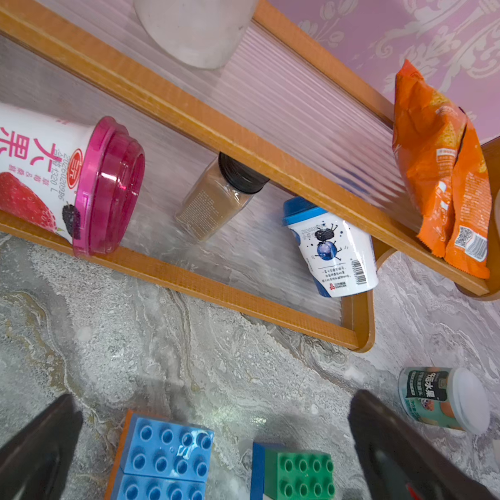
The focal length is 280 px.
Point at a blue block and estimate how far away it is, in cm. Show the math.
Location: (165, 450)
Opposite edges: (125, 443), (209, 460)
Span in the image = sqrt((209 - 125)^2 + (460 - 443)^2) = 86 px
Real span: about 6.5 cm
Distance = focal length * real span / span in the image = 280 * 6.5 / 86 = 21.2 cm
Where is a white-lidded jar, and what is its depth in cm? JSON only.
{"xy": [441, 400], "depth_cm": 34.0}
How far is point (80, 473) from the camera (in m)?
0.21
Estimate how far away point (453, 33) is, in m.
0.36
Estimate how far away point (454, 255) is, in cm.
23.3
